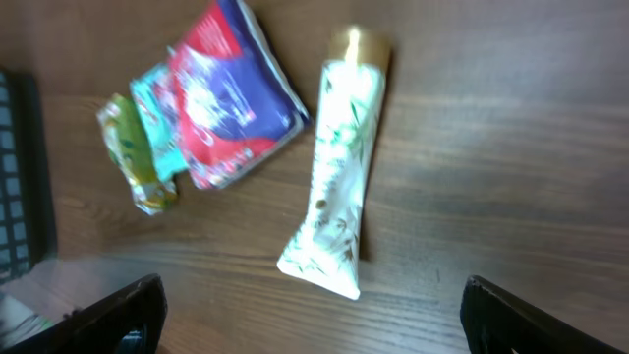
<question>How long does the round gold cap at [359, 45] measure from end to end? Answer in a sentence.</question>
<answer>Measured end to end, the round gold cap at [359, 45] is approximately 4.5 cm.</answer>
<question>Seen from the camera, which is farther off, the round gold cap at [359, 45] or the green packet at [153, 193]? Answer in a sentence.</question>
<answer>For the round gold cap at [359, 45] versus the green packet at [153, 193], the deeper object is the green packet.</answer>
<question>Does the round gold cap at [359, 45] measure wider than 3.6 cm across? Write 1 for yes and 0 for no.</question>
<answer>0</answer>
